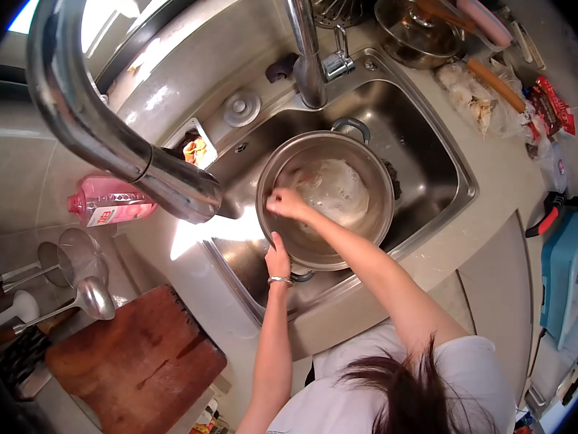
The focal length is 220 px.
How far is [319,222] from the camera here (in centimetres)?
41.2

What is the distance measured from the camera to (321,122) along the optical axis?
0.51 meters

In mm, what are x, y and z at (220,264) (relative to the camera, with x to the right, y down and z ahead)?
(-157, 109, 487)

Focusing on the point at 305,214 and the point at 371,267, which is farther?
the point at 305,214

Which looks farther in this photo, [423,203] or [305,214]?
[423,203]

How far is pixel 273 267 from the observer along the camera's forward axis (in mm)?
476

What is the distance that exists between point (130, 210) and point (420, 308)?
0.56 m

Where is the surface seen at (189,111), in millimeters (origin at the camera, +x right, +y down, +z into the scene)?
(-209, -222, 394)

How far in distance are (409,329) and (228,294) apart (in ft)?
1.25

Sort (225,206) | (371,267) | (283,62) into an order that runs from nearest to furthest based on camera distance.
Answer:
1. (371,267)
2. (283,62)
3. (225,206)

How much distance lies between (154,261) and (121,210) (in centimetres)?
19.8

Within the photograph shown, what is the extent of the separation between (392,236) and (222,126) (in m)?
0.49

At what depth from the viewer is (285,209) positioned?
1.541ft

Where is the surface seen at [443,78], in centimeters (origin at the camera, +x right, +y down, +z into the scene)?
(32.3, -29.2, 30.9)

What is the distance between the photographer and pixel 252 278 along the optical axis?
1.751 ft

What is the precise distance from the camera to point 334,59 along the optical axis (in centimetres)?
31.4

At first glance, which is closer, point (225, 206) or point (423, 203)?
point (423, 203)

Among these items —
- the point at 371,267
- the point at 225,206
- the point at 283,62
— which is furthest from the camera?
the point at 225,206

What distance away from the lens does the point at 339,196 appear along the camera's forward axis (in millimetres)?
604

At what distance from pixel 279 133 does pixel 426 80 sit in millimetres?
387

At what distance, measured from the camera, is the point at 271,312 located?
0.42 m

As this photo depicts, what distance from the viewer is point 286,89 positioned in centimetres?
40.5

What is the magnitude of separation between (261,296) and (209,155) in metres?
0.35
